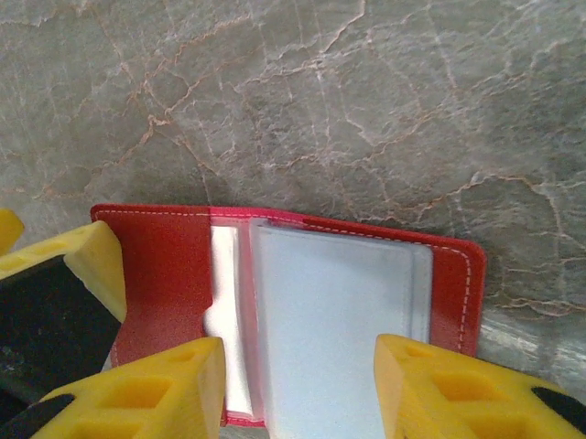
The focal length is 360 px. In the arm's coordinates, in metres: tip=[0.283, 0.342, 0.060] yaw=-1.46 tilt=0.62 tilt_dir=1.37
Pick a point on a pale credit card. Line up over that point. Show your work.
Pale credit card: pixel (329, 320)
Going straight down, the gripper lands at: (349, 303)
Offset right in the picture ≈ -0.007 m
Offset up in the picture ≈ -0.007 m
Picture right, in the arm's axes = (cos(yaw), sin(yaw)) = (cos(-1.46), sin(-1.46)) = (0.111, -0.994)
Picture up, in the arm's axes = (-sin(yaw), cos(yaw)) = (0.994, 0.111)
Move = offset right × picture right + offset up × picture up = -0.007 × (0.111, -0.994) + (-0.007) × (0.994, 0.111) = (-0.008, 0.006) m
Goal = tip + move = (0.283, 0.342) + (-0.008, 0.006) = (0.275, 0.348) m
Length of the move = √((-0.008)² + 0.006²) = 0.010 m
Lined up already (within 0.02 m)? 0.010 < 0.02, so yes
